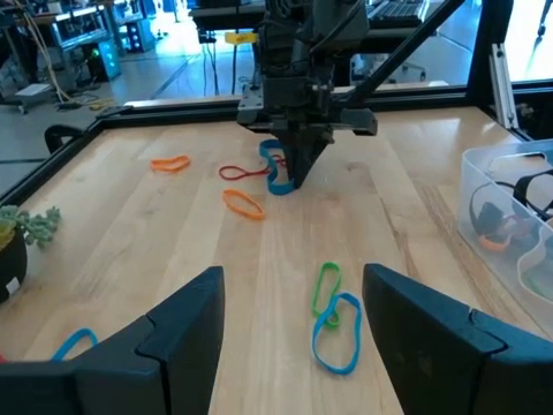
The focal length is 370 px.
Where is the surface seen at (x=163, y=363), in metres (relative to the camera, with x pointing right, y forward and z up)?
(-0.018, 0.057, -0.024)

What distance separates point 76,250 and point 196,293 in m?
0.38

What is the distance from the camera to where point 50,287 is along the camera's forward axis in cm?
35.2

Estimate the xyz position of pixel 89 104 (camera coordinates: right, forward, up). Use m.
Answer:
(-1.827, 3.542, 1.006)

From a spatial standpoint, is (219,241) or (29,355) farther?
(219,241)

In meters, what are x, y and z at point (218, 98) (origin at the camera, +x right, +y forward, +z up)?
(-0.127, 0.806, 0.236)

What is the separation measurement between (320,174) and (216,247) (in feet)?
0.64

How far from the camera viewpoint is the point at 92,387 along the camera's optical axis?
38mm

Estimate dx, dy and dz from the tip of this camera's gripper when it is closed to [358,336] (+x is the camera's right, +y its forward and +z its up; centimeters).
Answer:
(5.8, 17.8, -7.8)

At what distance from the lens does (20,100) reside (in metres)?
3.61

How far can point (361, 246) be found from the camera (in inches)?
15.05

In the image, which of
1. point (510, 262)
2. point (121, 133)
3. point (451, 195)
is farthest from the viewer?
point (121, 133)

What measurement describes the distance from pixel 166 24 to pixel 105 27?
1069 mm

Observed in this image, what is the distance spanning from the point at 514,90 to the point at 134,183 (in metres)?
0.69

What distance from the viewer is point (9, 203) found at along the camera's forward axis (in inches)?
18.88

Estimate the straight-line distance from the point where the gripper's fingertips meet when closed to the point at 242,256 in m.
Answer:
0.27

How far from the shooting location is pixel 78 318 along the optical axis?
31.7 cm

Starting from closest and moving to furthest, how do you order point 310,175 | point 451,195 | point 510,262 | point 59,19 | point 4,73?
point 510,262 < point 451,195 < point 310,175 < point 59,19 < point 4,73

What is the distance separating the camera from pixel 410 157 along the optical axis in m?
0.54

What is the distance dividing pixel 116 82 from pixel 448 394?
15.167ft

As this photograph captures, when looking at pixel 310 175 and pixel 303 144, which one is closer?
pixel 303 144

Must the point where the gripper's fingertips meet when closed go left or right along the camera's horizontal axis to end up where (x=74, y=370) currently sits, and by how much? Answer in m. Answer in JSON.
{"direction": "left", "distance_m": 0.024}

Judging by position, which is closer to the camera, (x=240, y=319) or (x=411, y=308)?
(x=411, y=308)

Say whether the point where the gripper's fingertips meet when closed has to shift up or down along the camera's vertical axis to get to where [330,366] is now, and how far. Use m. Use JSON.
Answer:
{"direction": "down", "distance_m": 0.094}

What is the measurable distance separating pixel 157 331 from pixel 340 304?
0.885 ft

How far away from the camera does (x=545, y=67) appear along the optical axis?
10.390ft

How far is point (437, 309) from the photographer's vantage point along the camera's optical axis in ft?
0.25
